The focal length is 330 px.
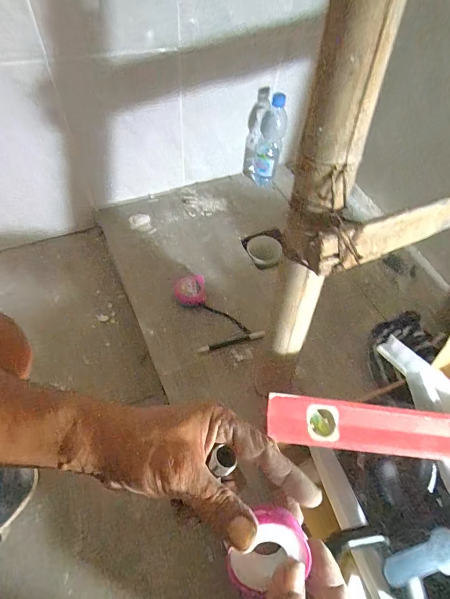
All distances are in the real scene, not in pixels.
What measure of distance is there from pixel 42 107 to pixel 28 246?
1.101ft

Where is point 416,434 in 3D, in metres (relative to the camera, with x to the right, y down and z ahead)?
(0.261, 0.185, 0.451)

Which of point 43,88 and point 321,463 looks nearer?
point 321,463

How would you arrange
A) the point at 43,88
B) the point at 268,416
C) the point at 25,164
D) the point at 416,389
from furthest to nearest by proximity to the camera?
1. the point at 25,164
2. the point at 43,88
3. the point at 416,389
4. the point at 268,416

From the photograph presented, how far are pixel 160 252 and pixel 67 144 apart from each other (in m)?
0.344

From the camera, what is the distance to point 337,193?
1.214ft

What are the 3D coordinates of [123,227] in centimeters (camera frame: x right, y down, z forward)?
(-26.5, -18.8, 86.4)

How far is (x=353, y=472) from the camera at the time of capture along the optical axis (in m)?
0.508

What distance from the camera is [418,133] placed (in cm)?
82.1

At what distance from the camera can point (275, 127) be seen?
2.799 feet

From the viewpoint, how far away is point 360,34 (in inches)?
11.37

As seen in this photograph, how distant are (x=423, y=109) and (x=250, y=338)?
679 mm

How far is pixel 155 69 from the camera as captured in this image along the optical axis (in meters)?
0.723

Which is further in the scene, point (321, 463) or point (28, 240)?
point (28, 240)

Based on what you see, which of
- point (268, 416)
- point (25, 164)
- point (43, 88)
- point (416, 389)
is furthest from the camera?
point (25, 164)

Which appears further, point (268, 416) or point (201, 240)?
point (201, 240)

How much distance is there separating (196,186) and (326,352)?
0.582 meters

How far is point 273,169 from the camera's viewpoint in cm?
94.3

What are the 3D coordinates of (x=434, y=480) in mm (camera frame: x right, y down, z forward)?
(299, 258, 471)

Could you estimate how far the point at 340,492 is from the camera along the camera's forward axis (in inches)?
19.83

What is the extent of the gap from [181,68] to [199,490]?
85.3 centimetres

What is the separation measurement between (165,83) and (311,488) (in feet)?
2.881

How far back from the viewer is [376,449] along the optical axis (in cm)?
43.7
